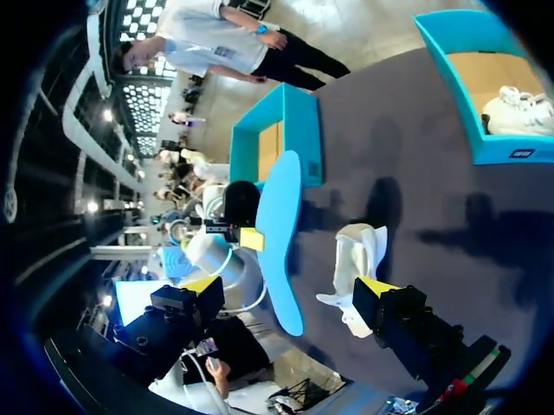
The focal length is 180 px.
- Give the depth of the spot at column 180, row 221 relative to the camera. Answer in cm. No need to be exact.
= 297
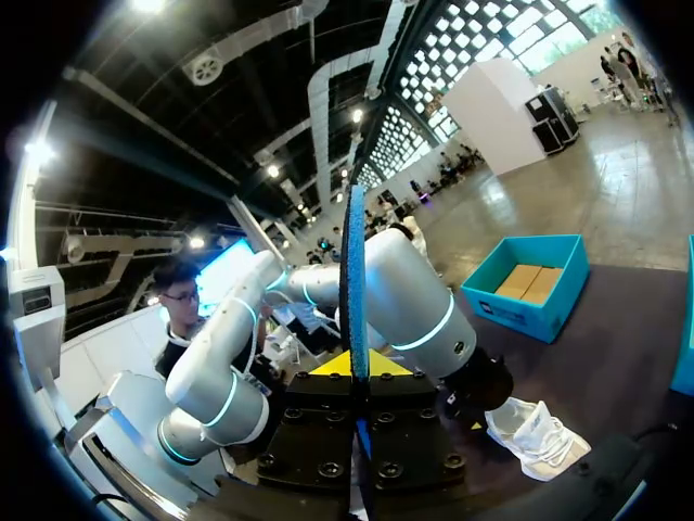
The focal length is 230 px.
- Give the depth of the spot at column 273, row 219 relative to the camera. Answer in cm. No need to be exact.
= 696
